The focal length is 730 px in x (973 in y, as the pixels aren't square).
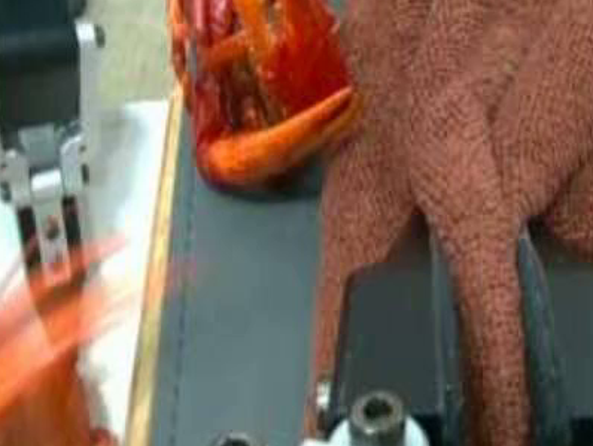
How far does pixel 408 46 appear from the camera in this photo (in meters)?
0.14

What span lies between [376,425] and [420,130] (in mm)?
56

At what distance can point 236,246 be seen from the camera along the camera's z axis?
16.9cm

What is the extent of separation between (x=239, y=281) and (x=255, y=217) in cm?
1.5

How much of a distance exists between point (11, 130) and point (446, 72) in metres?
0.18

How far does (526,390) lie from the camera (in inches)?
4.11

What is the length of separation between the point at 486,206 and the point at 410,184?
16mm

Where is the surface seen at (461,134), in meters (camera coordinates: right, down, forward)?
(0.030, -0.012, 0.127)

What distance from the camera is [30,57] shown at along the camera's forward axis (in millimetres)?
260

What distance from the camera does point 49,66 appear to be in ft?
0.87

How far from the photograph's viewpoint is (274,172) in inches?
6.89

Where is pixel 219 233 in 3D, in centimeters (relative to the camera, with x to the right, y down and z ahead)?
(-1.7, 0.2, 17.2)

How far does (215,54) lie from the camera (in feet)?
0.57

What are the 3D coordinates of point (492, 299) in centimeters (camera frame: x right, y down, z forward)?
(3.1, 0.9, 11.1)

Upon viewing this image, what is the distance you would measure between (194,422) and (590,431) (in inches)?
3.21

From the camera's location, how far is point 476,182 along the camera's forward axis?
0.12 meters

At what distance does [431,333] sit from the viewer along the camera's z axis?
0.10 m

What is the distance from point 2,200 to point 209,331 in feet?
0.53
